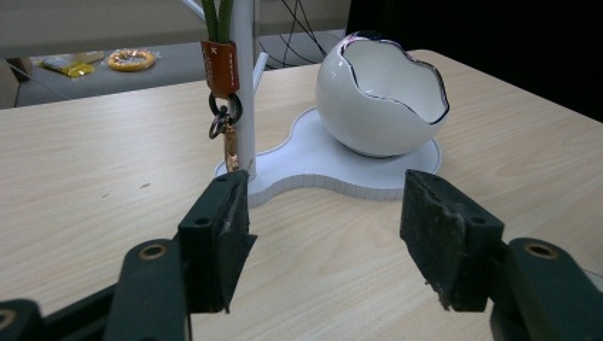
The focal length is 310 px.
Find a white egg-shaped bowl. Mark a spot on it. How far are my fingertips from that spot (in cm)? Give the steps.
Where the fingertips would meet: pixel (329, 188), depth ≈ 11.2 cm
White egg-shaped bowl: pixel (381, 101), depth ≈ 25.3 cm
Ahead = object depth − fingertip depth = 25.3 − 11.2 = 14.1 cm
Right of the fingertips ≈ 5.7 cm
Down from the fingertips ≈ -6.3 cm
Total distance = √(ahead² + right² + down²) = √(14.1² + 5.7² + (-6.3)²) = 16.5 cm
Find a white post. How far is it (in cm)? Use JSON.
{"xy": [242, 19], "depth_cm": 19.0}
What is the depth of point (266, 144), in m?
0.348
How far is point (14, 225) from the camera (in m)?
0.234
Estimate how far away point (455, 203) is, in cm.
7.8
